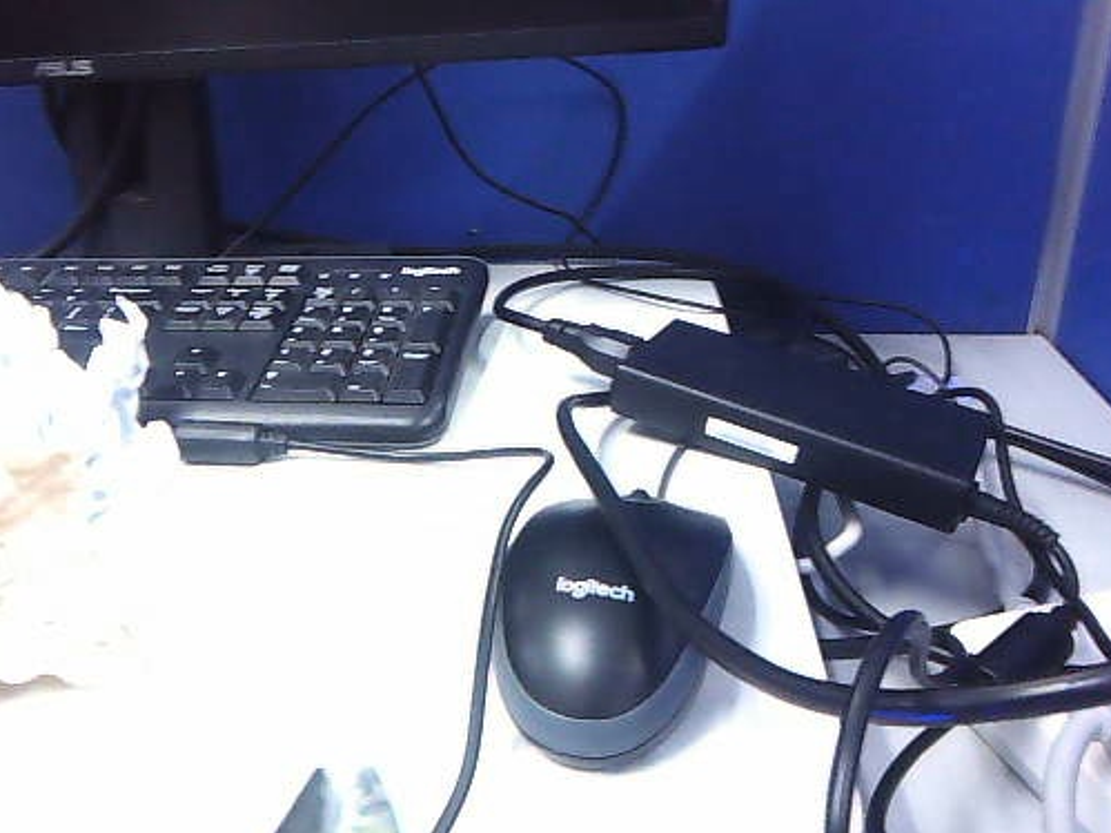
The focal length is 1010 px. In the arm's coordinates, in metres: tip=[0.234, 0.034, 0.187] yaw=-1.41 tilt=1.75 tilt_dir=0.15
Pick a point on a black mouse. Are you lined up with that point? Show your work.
Black mouse: at (611, 626)
Where the gripper would land if it went straight down: below the picture
Error right in the picture ~ 0.043 m
Error up in the picture ~ 0.134 m
Picture right, in the arm's axes = (cos(yaw), sin(yaw)) = (cos(-1.41), sin(-1.41)) = (0.160, -0.987)
Picture up, in the arm's axes = (-sin(yaw), cos(yaw)) = (0.987, 0.160)
Move = error right * picture right + error up * picture up = 0.043 * (0.160, -0.987) + 0.134 * (0.987, 0.160) = (0.139, -0.021) m
New position = tip + move = (0.234, 0.034) + (0.139, -0.021) = (0.373, 0.013) m
Distance to move = sqrt(0.139**2 + (-0.021)**2) = 0.141 m
Lined up (within 0.02 m)? 0.141 >= 0.02, so no
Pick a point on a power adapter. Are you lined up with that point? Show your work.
Power adapter: at (802, 422)
Where the gripper would land if it went straight down: below the picture
Error right in the picture ~ 0.128 m
Error up in the picture ~ 0.260 m
Picture right, in the arm's axes = (cos(yaw), sin(yaw)) = (cos(-1.41), sin(-1.41)) = (0.160, -0.987)
Picture up, in the arm's axes = (-sin(yaw), cos(yaw)) = (0.987, 0.160)
Move = error right * picture right + error up * picture up = 0.128 * (0.160, -0.987) + 0.260 * (0.987, 0.160) = (0.277, -0.085) m
New position = tip + move = (0.234, 0.034) + (0.277, -0.085) = (0.511, -0.051) m
Distance to move = sqrt(0.277**2 + (-0.085)**2) = 0.290 m
Lined up (within 0.02 m)? 0.290 >= 0.02, so no
